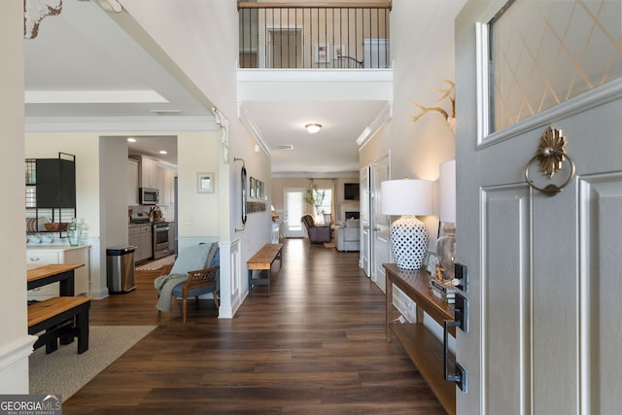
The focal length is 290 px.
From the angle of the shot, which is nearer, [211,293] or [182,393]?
[182,393]

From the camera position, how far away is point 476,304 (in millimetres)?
870

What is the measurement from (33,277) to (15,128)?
8.04 ft

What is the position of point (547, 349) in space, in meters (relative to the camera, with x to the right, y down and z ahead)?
(0.52, 0.31, 0.62)

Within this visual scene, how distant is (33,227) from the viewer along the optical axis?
404 centimetres

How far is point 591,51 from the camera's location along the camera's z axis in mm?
557

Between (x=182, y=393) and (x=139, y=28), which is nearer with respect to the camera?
(x=139, y=28)

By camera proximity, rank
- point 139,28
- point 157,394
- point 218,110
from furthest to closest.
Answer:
point 218,110 → point 157,394 → point 139,28

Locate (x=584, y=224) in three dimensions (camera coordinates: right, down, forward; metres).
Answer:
(0.51, 0.03, 0.54)

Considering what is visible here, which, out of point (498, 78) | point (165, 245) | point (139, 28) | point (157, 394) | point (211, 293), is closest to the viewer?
point (498, 78)

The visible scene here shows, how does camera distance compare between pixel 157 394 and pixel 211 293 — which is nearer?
pixel 157 394

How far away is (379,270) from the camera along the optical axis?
4512 mm

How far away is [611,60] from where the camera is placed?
1.69 feet

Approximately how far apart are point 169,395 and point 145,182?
5.78 meters

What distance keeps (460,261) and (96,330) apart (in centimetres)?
365

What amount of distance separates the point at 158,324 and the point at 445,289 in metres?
3.08

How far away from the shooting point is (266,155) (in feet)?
21.6

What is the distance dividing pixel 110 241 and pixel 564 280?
518cm

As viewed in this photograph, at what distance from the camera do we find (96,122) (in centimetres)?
408

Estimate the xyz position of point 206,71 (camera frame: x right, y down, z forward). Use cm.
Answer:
(-100, -131, 274)

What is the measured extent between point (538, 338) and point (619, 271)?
9.7 inches

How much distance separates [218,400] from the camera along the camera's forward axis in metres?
1.96

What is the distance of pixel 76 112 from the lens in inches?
146
